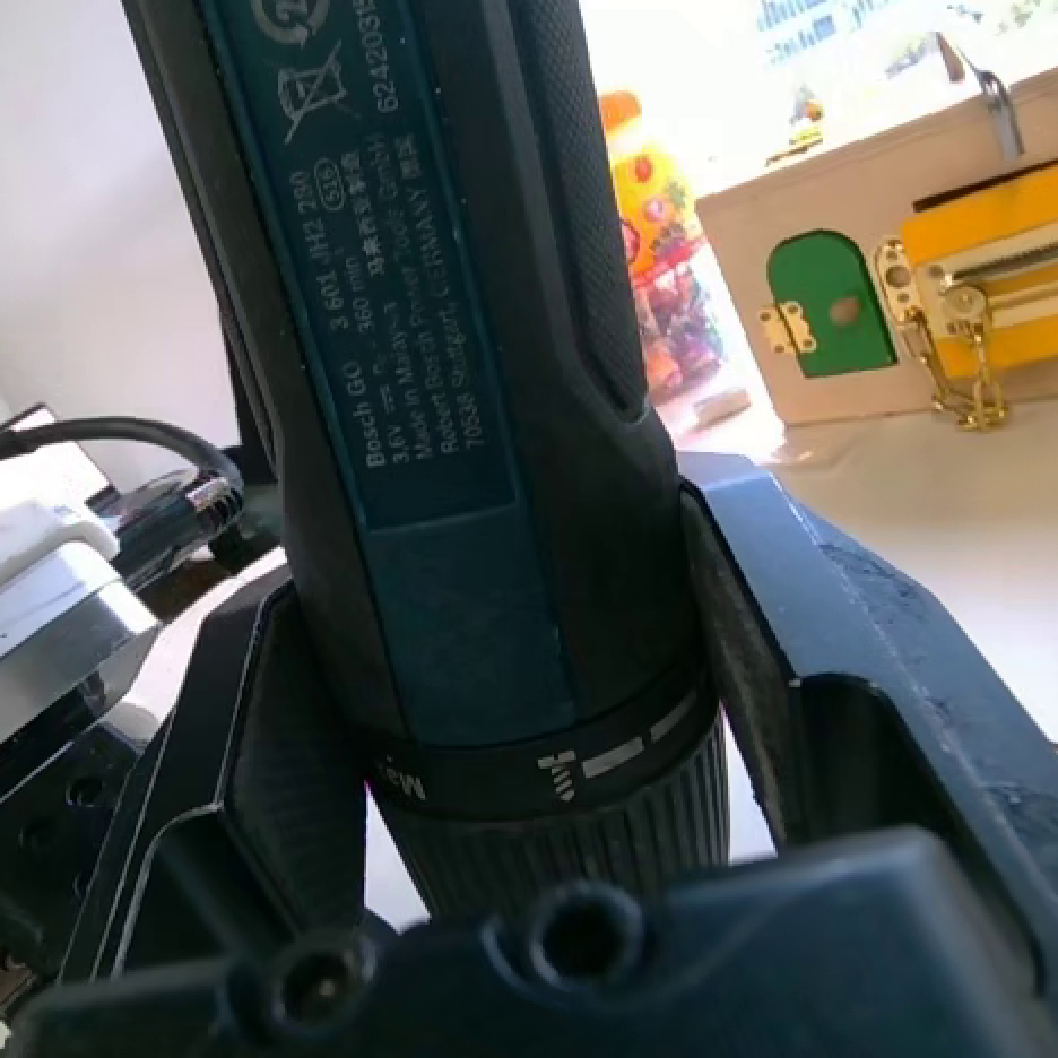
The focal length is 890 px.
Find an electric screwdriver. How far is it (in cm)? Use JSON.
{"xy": [387, 141], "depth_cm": 6.2}
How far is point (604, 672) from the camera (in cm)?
7.4
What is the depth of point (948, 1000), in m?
0.04
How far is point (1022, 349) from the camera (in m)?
0.35
